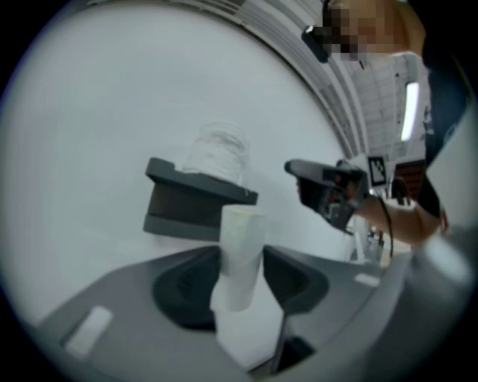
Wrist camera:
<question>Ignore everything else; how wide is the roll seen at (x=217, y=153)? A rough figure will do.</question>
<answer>Approximately 9 centimeters</answer>
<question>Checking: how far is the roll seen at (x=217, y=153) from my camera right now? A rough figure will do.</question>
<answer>Approximately 15 centimeters</answer>
